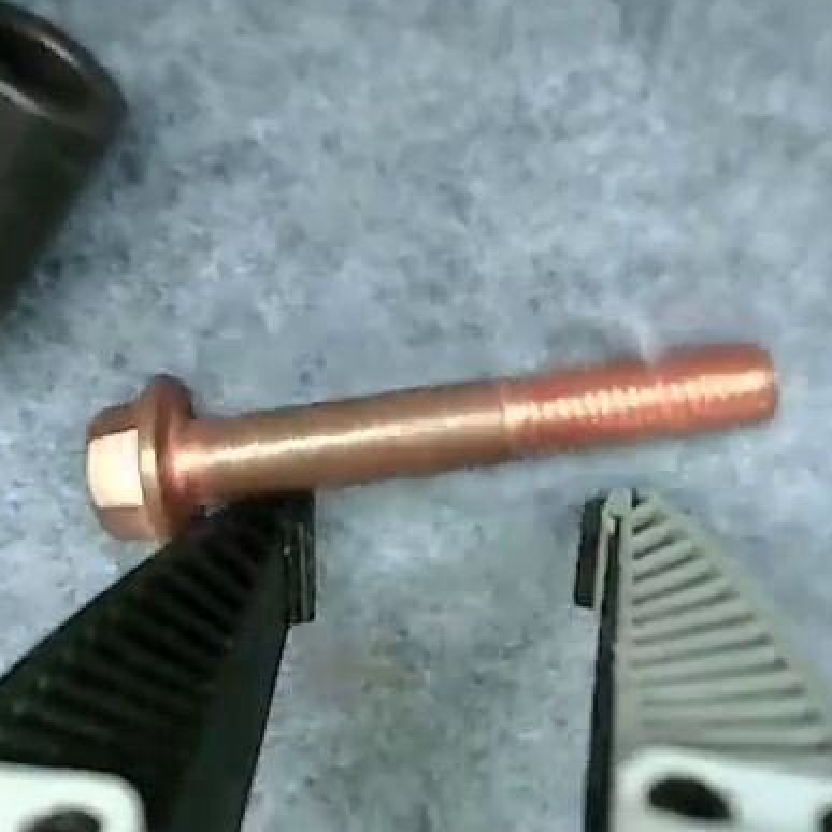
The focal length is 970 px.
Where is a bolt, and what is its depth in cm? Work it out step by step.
Location: (426, 439)
Endpoints: (86, 474), (742, 344)
Apparent span = √((742 - 86)² + (474 - 344)²) = 669 px
Physical span ≈ 8.3 cm
Depth = focal length · physical span / apparent span = 970 · 8.3 / 669 = 12.0 cm
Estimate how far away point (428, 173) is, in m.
0.11
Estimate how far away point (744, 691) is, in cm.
8.8
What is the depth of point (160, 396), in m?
0.12
